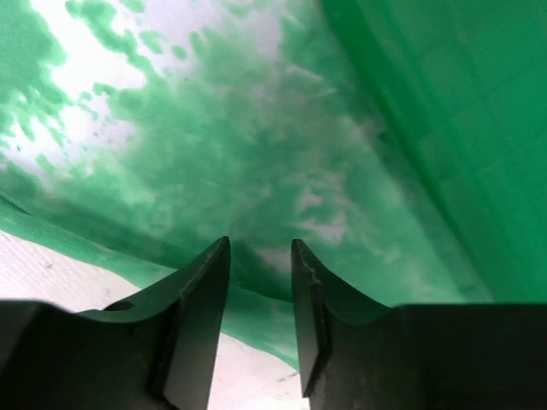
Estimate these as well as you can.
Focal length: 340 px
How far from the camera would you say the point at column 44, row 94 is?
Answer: 13.2 centimetres
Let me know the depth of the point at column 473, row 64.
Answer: 12.7 centimetres
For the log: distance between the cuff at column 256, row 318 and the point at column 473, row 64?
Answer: 14.7 centimetres
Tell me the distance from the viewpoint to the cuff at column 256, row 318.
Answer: 17.1 centimetres
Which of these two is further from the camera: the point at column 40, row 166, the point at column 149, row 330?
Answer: the point at column 40, row 166
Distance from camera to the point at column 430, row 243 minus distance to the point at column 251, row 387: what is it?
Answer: -3.7 centimetres
